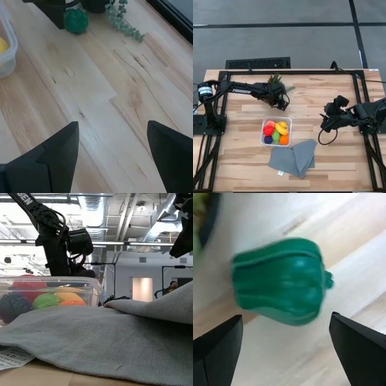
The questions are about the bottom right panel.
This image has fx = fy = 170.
Prompt: In the tool frame, what's the up-or-down component of the offset to the green toy pepper seen at (281, 281) from the tool axis? Report lengths in meters. Roughly is fine. Reply in plain English.
Response: In the wrist view, the vertical jog that puts the tool tip in line with the green toy pepper seen at (281, 281) is 0.03 m up.

Prompt: Depth of the green toy pepper seen at (281, 281) from the viewer? Report lengths in meters. Roughly is fine. Reply in plain English.
Response: The green toy pepper seen at (281, 281) has a depth from the camera of 0.08 m.

